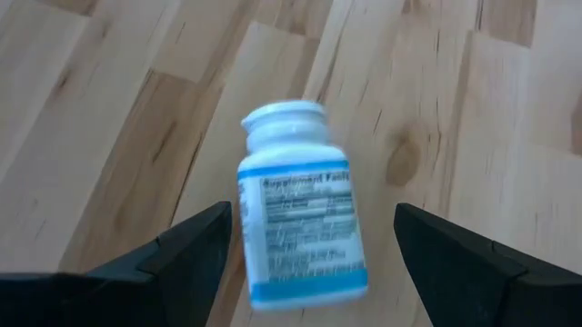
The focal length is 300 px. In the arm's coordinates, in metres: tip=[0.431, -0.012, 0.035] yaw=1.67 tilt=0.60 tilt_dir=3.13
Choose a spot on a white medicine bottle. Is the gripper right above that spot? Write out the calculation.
White medicine bottle: pixel (300, 213)
Where the gripper would land: (317, 218)
Gap right in the image: about -0.007 m
Gap up in the image: about 0.002 m
Image right, in the arm's axes = (cos(yaw), sin(yaw)) = (cos(1.67), sin(1.67)) = (-0.099, 0.995)
Image up, in the arm's axes = (-sin(yaw), cos(yaw)) = (-0.995, -0.099)
Move = gap right * image right + gap up * image up = -0.007 * (-0.099, 0.995) + 0.002 * (-0.995, -0.099) = (-0.001, -0.007) m
Target = tip + move = (0.431, -0.012) + (-0.001, -0.007) = (0.430, -0.019) m
Distance to move = sqrt((-0.001)^2 + (-0.007)^2) = 0.007 m
Lined up (within 0.02 m)? 0.007 < 0.02, so yes
